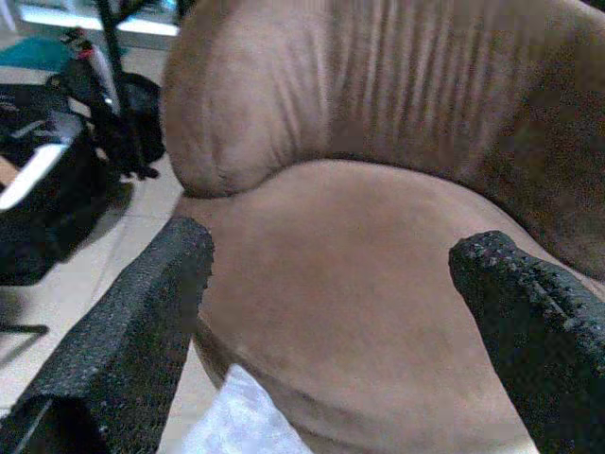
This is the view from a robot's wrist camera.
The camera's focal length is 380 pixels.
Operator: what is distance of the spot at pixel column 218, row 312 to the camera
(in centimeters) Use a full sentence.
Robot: The range from the camera to the spot at pixel column 218, row 312 is 55 cm.
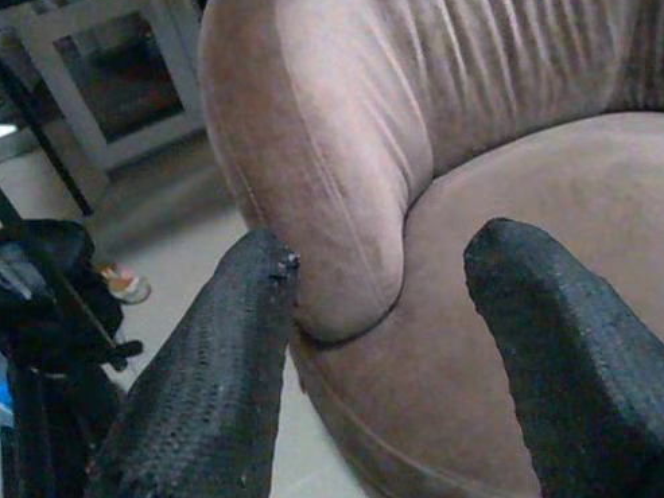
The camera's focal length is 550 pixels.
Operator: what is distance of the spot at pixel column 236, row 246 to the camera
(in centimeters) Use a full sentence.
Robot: The range from the camera to the spot at pixel column 236, row 246 is 10 cm.
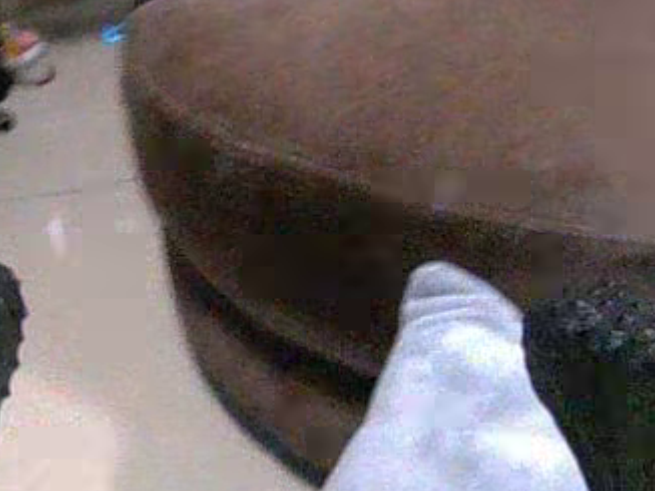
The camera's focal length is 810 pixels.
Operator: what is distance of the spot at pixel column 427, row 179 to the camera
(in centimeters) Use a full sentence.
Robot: The range from the camera to the spot at pixel column 427, row 179 is 45 cm.
